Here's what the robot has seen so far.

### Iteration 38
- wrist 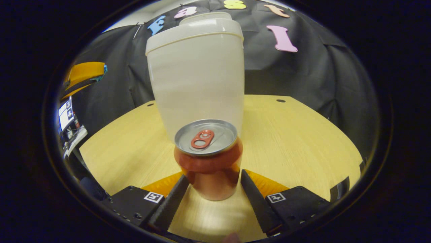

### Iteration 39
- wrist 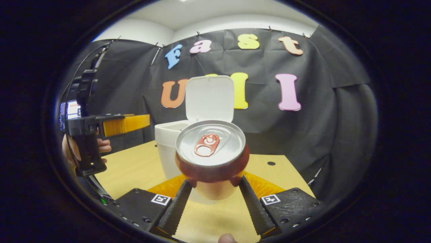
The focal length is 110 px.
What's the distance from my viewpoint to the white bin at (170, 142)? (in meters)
I'd estimate 0.23 m.

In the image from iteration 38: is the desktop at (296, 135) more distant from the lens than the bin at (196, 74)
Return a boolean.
True

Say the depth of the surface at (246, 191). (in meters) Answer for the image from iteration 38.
Roughly 0.10 m.

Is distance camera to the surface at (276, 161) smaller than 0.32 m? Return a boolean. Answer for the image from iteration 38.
True

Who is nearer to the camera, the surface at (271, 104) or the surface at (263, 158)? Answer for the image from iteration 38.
Looks like the surface at (263, 158).

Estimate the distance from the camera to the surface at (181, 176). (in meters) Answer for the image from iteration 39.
0.12 m.

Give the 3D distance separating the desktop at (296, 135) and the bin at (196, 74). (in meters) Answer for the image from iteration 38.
Best guess: 0.29 m.

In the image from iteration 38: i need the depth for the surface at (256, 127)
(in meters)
Around 0.29 m.

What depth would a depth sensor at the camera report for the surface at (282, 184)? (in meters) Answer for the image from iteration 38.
Looks like 0.12 m.

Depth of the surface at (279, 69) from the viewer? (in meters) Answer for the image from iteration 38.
It's roughly 0.50 m from the lens.

